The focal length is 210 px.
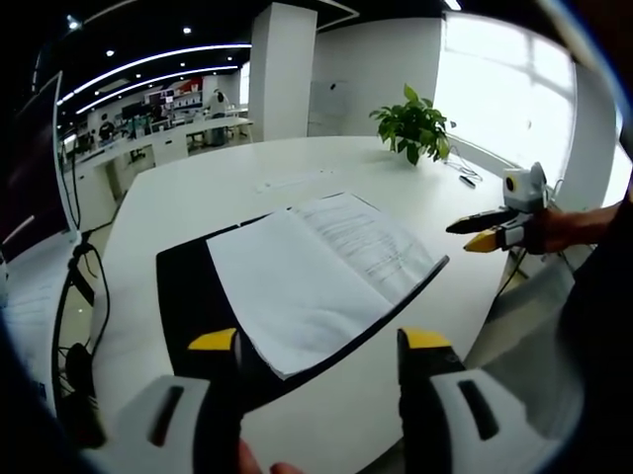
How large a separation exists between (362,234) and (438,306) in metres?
0.196

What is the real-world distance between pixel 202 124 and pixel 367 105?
2.254m

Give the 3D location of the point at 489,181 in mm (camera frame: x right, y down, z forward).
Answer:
(1153, -382, 1026)

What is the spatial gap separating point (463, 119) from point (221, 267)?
2.668m

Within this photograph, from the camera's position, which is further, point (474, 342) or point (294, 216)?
point (294, 216)

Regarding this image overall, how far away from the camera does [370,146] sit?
3.720 ft

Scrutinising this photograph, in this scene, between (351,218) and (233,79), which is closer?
(351,218)

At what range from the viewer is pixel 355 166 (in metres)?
0.769

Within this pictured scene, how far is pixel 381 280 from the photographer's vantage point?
0.999 ft

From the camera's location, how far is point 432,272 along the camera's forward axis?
339mm

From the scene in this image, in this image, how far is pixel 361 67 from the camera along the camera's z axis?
88.75 inches

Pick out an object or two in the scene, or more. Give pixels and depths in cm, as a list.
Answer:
- potted plant (415, 124): 75.7 cm

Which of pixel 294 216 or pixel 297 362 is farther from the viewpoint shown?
pixel 294 216

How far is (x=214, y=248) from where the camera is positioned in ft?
1.135

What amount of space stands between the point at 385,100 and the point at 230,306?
296.3 centimetres

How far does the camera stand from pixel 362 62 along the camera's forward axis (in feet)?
7.225

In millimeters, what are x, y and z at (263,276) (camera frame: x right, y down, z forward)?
(-84, 60, 303)

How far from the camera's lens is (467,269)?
347mm
